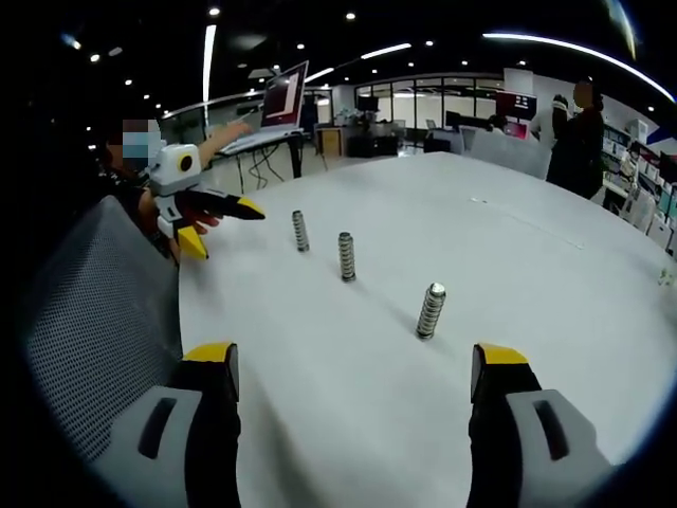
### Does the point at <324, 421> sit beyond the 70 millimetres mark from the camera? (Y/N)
Y

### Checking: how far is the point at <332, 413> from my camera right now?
The distance from the camera to the point at <332, 413> comes out to 131 millimetres.

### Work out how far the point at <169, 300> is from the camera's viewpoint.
Along the camera's viewing axis, the point at <169, 300> is 249 millimetres out.

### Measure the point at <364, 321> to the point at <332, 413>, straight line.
Between the point at <364, 321> and the point at <332, 413>, the distance is 94 millimetres.

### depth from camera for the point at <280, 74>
The range from the camera to the point at <280, 74> is 667 millimetres.

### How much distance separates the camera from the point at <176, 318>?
Seen from the camera, the point at <176, 318> lies at a depth of 237 millimetres.

